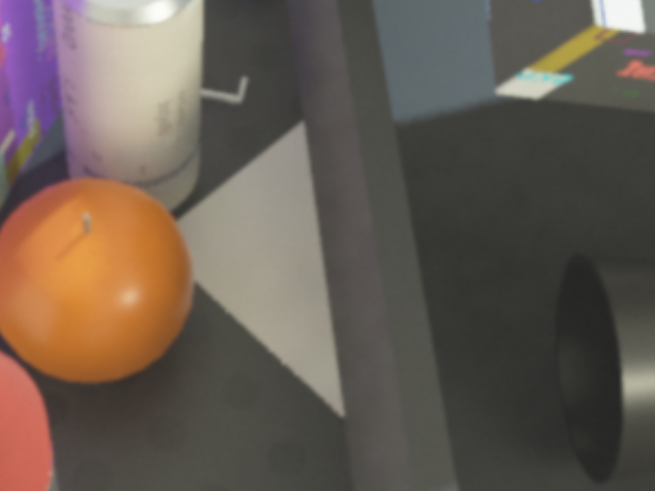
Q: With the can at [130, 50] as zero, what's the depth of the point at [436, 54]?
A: 0.153 m
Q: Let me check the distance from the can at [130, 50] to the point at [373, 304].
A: 0.123 m
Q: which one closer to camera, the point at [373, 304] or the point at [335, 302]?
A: the point at [373, 304]
